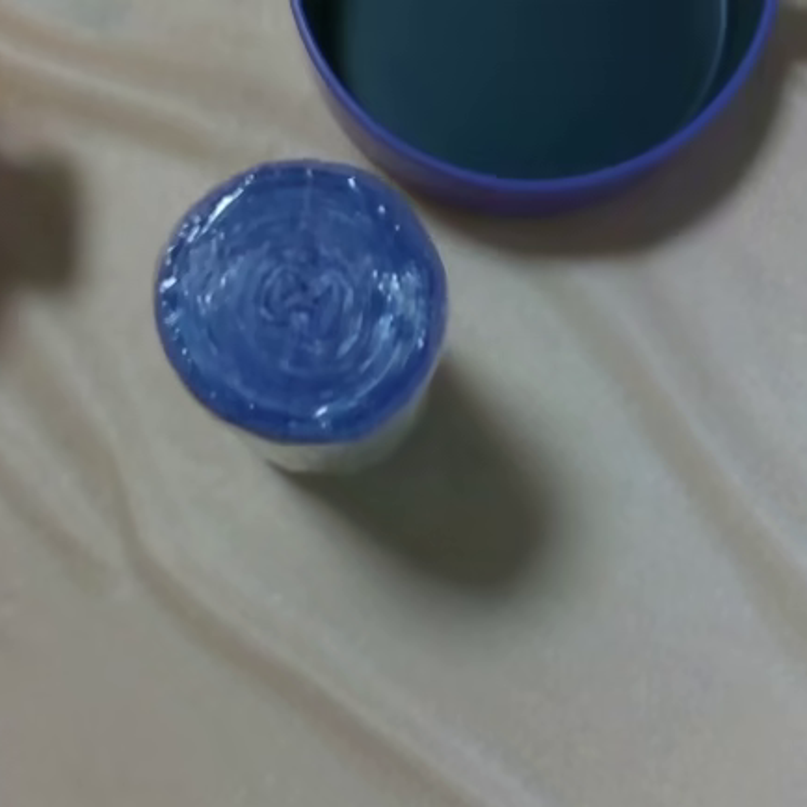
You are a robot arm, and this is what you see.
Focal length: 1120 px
- the purple pan near (502, 106) left/right of gripper: Right.
- EE-frame vertical error the purple pan near (502, 106): Up 0.039 m.
